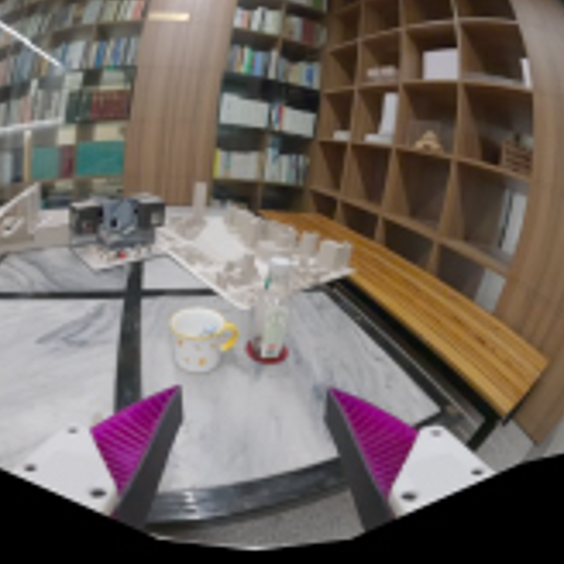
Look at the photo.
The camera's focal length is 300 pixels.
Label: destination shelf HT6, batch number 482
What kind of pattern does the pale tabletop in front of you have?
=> Grey marble-like veining
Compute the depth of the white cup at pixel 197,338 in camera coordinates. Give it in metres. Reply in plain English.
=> Roughly 0.487 m from the viewpoint.
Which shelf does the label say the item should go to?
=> Shelf HT6
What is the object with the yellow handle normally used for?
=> It is normally used for drinking hot or cold beverages.
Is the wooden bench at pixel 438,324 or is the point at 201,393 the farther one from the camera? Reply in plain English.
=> I think the wooden bench at pixel 438,324.
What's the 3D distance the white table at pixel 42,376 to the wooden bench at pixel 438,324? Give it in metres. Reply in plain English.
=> 1.213 m
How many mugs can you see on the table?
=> There is one mug on the table.
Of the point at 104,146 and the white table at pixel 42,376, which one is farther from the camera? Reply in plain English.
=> The more distant is the point at 104,146.
